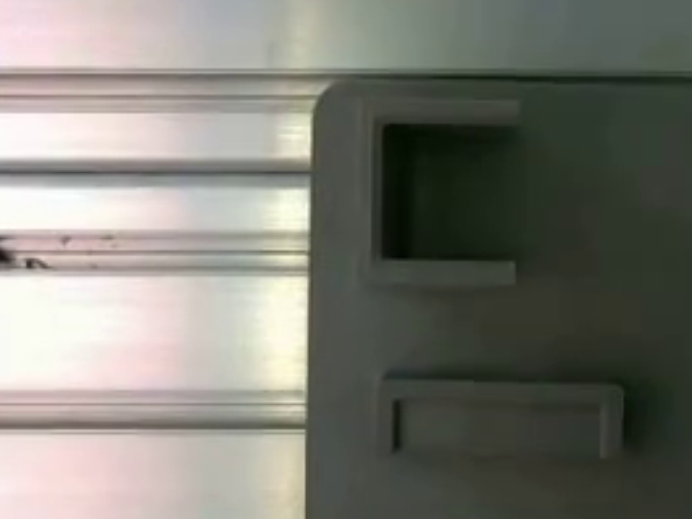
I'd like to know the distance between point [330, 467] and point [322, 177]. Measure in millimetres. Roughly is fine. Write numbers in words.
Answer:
Seventy millimetres
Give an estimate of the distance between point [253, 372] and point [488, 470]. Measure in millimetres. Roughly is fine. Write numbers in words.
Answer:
Sixty-three millimetres
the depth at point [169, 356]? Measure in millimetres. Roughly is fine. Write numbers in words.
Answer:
Two hundred sixty-five millimetres
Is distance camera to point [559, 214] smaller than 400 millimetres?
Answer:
Yes
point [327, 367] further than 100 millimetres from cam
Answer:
Yes
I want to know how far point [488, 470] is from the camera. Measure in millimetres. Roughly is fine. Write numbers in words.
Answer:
Two hundred fifty millimetres
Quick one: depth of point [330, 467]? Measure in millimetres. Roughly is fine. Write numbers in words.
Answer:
Two hundred fifty-five millimetres
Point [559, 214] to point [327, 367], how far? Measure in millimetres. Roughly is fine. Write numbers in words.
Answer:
Sixty-seven millimetres
